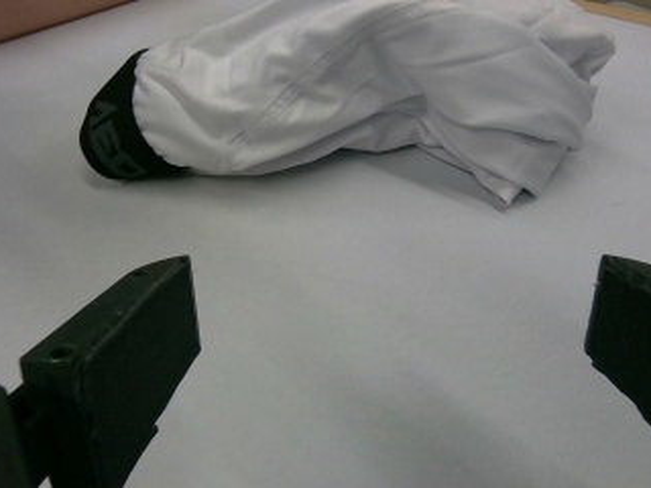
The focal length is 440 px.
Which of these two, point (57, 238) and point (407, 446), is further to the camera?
point (57, 238)

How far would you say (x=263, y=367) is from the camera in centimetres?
14.7

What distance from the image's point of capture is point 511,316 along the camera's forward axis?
15.4 centimetres

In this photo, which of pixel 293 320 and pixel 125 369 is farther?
pixel 293 320

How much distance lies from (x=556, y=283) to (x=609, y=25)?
278mm

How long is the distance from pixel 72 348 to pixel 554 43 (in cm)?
20.0

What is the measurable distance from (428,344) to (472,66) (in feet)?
0.358

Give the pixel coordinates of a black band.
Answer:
[110,127]

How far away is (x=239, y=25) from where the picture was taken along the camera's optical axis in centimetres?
19.8

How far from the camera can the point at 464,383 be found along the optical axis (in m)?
0.138

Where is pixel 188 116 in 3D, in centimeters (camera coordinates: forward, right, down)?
(19.0, -5.7, -5.4)

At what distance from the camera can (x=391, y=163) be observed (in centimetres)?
22.0

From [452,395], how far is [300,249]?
83 millimetres

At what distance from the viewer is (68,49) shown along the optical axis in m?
0.337

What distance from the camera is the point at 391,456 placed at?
0.125 metres

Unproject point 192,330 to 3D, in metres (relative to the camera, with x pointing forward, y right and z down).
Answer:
(0.089, -0.026, 0.017)

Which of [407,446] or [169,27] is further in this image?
[169,27]

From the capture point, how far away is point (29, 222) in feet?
0.671
